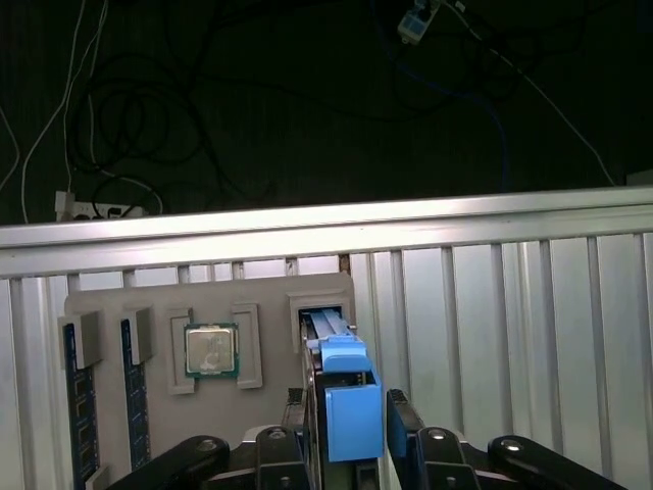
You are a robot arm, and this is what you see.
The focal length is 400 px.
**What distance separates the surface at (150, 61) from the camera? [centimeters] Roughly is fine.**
110

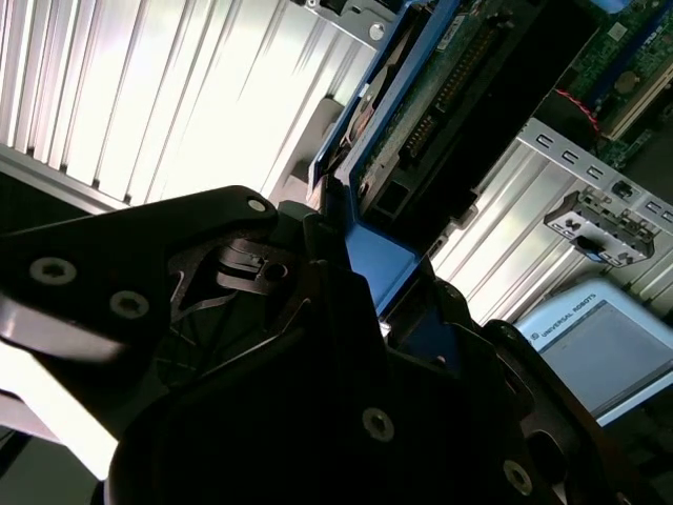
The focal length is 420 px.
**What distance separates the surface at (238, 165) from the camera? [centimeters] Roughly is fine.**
48

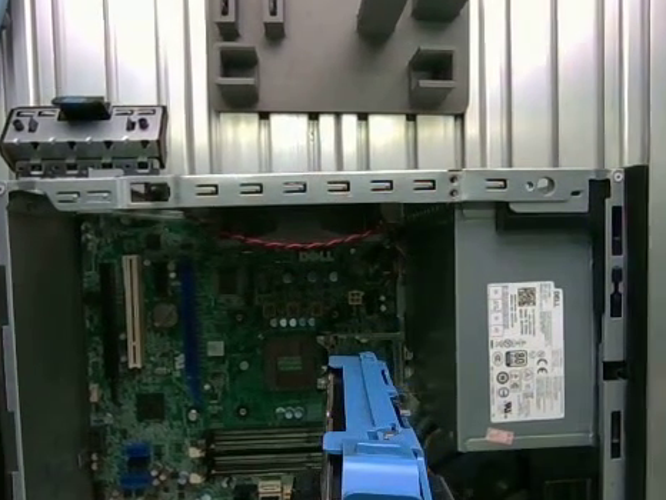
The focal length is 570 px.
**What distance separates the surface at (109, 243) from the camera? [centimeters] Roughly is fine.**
43

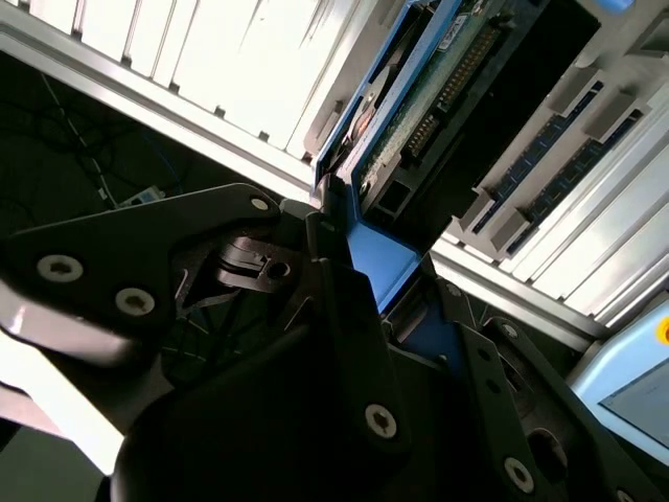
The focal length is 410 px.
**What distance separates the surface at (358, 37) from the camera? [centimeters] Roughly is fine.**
30

